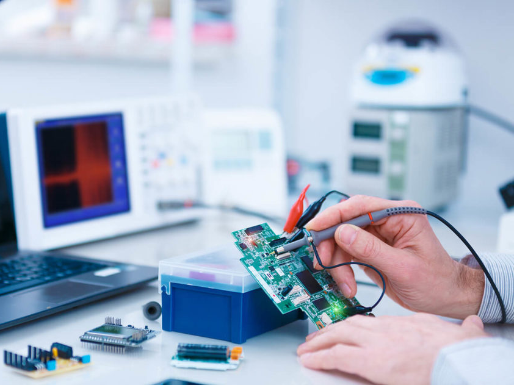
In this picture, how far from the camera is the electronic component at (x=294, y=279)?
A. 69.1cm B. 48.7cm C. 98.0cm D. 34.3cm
C
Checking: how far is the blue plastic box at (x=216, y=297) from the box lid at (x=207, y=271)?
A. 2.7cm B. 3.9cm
A
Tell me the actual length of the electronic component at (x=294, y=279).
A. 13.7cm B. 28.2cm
A
